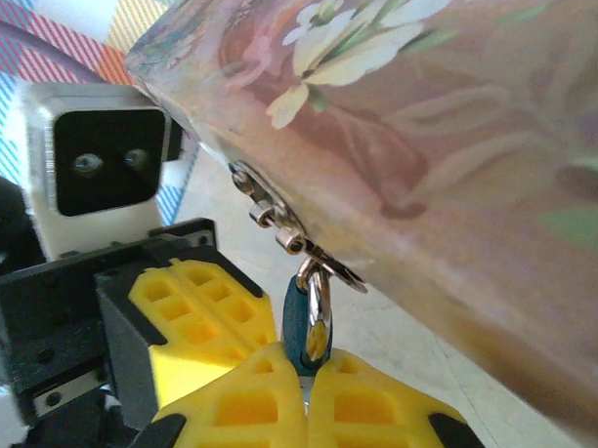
### Would the spot at pixel x=181, y=201 be farther from the viewpoint than the spot at pixel x=104, y=290?
[A] No [B] Yes
[B] Yes

### Does the spot at pixel x=240, y=274 sit beyond the 8 centimeters mark from the camera?
[A] Yes [B] No
[A] Yes

### Measure the spot at pixel x=170, y=230 to the spot at pixel x=240, y=274, straight line.
[A] 10.5 centimeters [B] 5.1 centimeters
[B] 5.1 centimeters

### what is distance of the spot at pixel x=170, y=230 to the camera
[A] 18.7 centimeters [B] 9.6 centimeters
[A] 18.7 centimeters

### From the camera, how far is the spot at pixel x=306, y=330?
[A] 8.3 centimeters [B] 5.8 centimeters
[A] 8.3 centimeters

### Is it the case that the spot at pixel x=52, y=371 is closer to the camera than the spot at pixel x=431, y=415?
[A] Yes [B] No
[B] No

### Straight-line distance, the spot at pixel x=52, y=371 to the spot at pixel x=431, y=415?
[A] 14.5 centimeters [B] 6.7 centimeters
[A] 14.5 centimeters

### Work out how far the spot at pixel x=181, y=201 is from the spot at pixel x=104, y=290.
[A] 50.3 centimeters [B] 23.5 centimeters
[A] 50.3 centimeters

